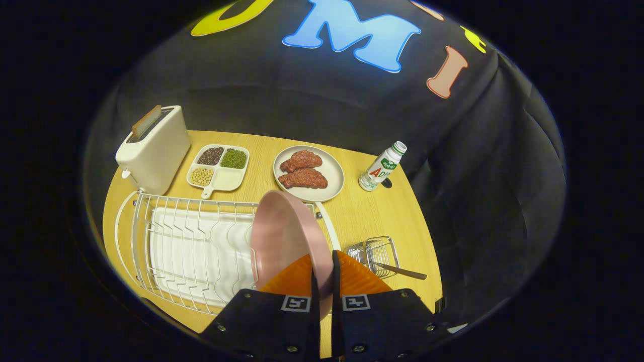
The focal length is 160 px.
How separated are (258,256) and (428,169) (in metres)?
0.923

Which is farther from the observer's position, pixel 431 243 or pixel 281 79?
pixel 431 243

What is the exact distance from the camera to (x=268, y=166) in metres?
0.442

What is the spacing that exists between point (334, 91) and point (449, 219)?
33.17 inches

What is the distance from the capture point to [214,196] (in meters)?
0.325

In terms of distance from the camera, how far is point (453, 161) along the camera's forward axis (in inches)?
25.60

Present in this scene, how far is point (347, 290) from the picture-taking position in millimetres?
79

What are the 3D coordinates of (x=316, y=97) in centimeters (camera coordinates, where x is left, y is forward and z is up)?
(3.3, 43.3, 31.4)

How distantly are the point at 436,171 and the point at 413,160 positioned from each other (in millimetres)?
155

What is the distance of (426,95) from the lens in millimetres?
418

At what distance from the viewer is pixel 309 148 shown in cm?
51.2

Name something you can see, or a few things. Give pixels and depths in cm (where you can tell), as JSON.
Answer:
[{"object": "grey dish", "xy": [331, 173], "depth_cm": 49.6}, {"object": "dish rack", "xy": [191, 246]}, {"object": "bottle", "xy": [383, 167], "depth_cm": 42.5}, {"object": "white toaster", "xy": [153, 148]}, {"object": "wooden table", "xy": [362, 211], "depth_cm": 45.8}]

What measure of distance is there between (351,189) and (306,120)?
0.297m

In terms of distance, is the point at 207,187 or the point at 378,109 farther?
the point at 378,109

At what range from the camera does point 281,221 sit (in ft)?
0.709

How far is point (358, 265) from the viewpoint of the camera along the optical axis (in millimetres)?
109

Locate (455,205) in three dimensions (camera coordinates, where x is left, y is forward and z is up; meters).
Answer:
(-0.648, 0.647, -0.104)

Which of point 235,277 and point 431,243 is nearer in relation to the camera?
point 235,277
